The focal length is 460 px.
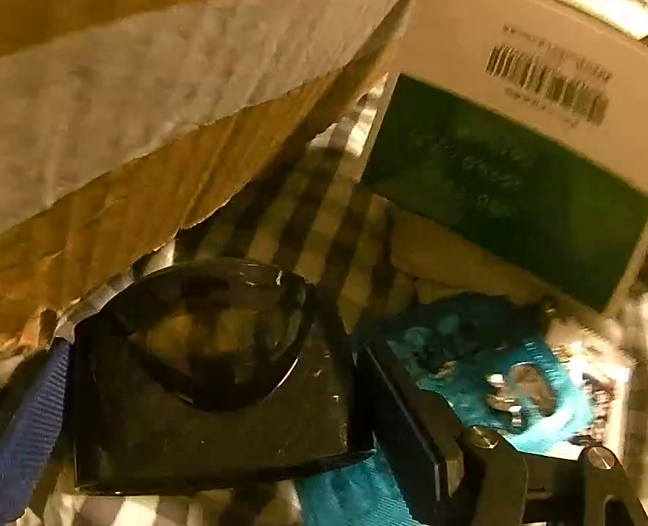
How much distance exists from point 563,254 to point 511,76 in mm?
52

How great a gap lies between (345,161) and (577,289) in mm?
114

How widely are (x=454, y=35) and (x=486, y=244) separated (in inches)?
2.41

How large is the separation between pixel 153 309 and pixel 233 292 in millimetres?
19

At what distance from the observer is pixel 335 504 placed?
11.7cm

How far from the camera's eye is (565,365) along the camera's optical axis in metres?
0.161

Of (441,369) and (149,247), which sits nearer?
(149,247)

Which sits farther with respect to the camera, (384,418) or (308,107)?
(308,107)

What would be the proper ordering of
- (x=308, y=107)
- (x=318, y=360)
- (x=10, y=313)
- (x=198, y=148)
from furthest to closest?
(x=308, y=107), (x=318, y=360), (x=198, y=148), (x=10, y=313)

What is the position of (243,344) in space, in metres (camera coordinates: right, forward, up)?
(-0.018, 0.100, -0.019)

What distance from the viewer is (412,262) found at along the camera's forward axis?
167 mm

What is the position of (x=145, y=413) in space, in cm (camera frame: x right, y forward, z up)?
(-3.7, 9.0, -3.4)

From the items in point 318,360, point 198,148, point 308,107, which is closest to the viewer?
point 198,148

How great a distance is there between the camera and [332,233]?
0.173 meters

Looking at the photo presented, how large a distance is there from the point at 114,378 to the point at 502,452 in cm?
8.2

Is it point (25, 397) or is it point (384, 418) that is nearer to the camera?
point (25, 397)

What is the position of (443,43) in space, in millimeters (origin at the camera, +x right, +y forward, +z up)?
(38, 120, 62)

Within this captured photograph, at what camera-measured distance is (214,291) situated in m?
0.105

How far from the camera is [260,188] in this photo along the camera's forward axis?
0.179 metres

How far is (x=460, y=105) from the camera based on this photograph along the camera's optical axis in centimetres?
12.2

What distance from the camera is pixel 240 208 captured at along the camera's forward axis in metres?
0.172

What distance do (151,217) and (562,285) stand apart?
4.49 inches

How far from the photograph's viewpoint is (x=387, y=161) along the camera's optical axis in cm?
13.4
